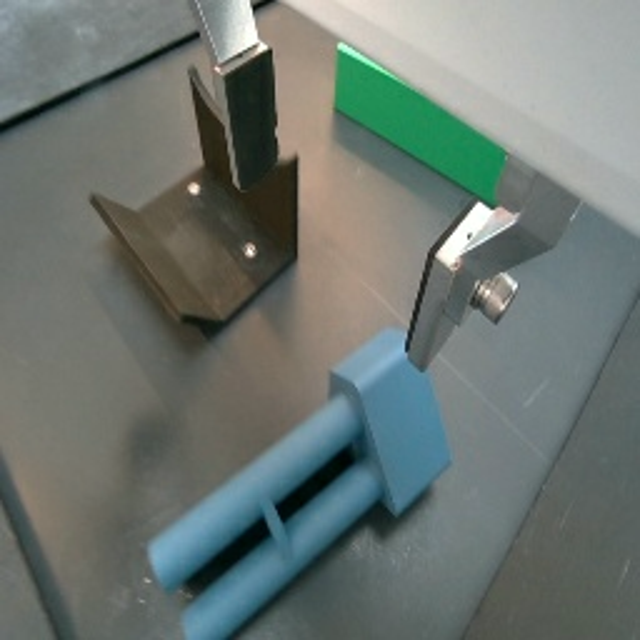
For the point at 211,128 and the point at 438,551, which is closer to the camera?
the point at 438,551

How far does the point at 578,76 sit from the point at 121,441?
0.260 metres

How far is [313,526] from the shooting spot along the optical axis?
0.197 metres

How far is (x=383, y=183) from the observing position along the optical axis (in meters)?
0.364

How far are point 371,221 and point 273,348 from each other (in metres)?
0.128

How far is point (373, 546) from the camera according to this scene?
0.725 ft

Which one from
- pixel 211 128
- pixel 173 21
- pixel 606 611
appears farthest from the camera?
pixel 173 21

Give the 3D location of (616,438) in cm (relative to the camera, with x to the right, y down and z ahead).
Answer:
(17.8, 5.2, 22.7)

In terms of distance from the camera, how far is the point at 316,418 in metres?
0.199

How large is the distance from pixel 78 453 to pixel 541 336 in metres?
0.326

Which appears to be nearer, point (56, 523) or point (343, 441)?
point (343, 441)

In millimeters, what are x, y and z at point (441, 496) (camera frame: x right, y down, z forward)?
(78, 80, 235)

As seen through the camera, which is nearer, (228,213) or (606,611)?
(606,611)

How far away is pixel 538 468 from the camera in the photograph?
0.245m

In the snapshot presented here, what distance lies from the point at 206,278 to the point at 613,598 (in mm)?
274

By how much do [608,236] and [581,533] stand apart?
23.6cm

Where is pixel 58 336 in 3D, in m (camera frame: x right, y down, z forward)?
(-0.182, 0.009, 0.277)

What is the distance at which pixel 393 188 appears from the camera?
36.1cm

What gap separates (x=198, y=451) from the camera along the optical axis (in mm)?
243

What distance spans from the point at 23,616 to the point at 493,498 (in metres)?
0.256

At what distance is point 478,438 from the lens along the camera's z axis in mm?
253

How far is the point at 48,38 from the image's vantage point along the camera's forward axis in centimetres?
39.5

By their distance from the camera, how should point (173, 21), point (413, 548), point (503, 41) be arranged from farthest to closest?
point (173, 21) → point (413, 548) → point (503, 41)
